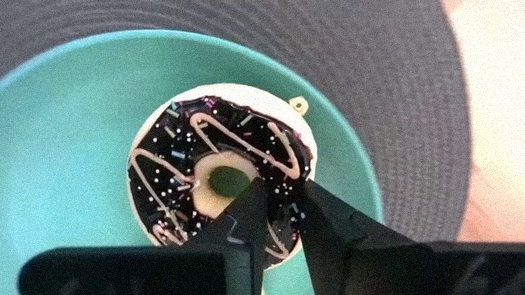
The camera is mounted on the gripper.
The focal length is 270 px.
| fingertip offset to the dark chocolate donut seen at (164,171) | 1.9 inches left, 0.4 inches up, 0.1 inches back. |
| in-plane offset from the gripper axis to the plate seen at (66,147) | 4.3 inches left, 0.3 inches up. |
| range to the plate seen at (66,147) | 5.3 inches. |
